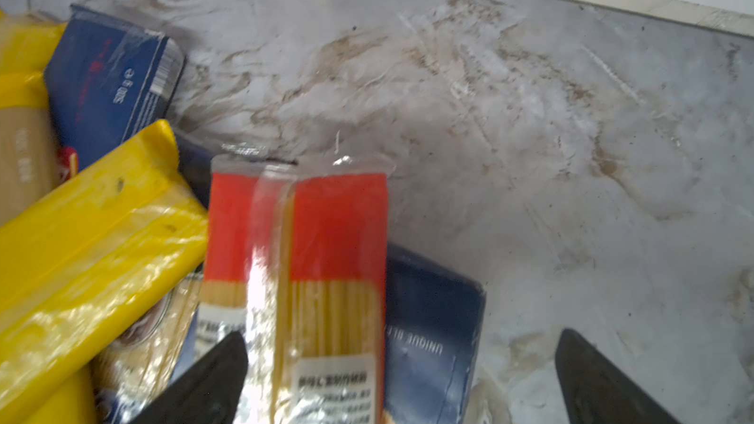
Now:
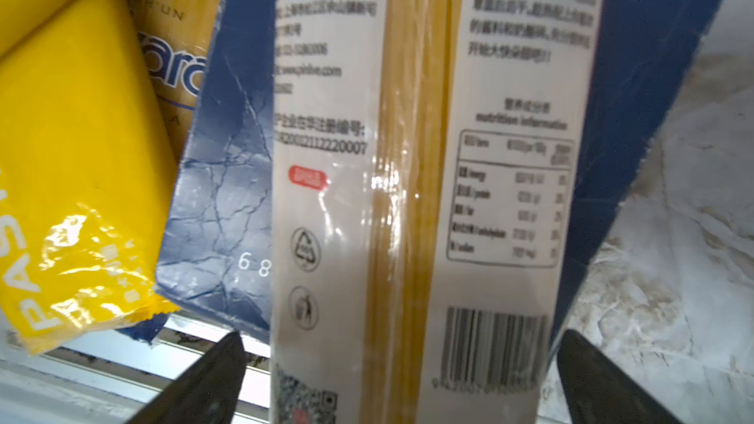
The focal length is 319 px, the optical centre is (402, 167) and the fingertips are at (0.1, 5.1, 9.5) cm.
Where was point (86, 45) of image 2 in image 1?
out of view
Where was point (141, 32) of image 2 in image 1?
[98, 387]
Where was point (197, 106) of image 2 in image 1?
out of view
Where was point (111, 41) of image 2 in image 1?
[70, 418]
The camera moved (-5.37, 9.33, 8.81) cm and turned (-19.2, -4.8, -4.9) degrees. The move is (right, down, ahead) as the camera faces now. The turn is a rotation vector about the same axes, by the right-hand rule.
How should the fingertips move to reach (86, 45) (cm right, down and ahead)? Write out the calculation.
Same point in image 1: out of view, so can't triangulate
Depth by eye ≈ 12.4 cm
Right of the camera ≈ -12.3 cm
Down from the camera ≈ -4.4 cm
From the fingertips = (right, down, depth) − fingertips = (-12.3, -4.4, 12.4) − (0.1, 5.1, 9.5) = (-12.4, -9.5, 2.9) cm
Between the fingers? no
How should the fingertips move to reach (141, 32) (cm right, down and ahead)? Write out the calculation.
Same point in image 1: (98, 387)
Lens distortion: small, but non-square pixels can throw off triangulation
Depth by eye ≈ 14.4 cm
Right of the camera ≈ -11.8 cm
Down from the camera ≈ -5.7 cm
From the fingertips = (right, down, depth) − fingertips = (-11.8, -5.7, 14.4) − (0.1, 5.1, 9.5) = (-11.9, -10.8, 4.9) cm
Between the fingers? no
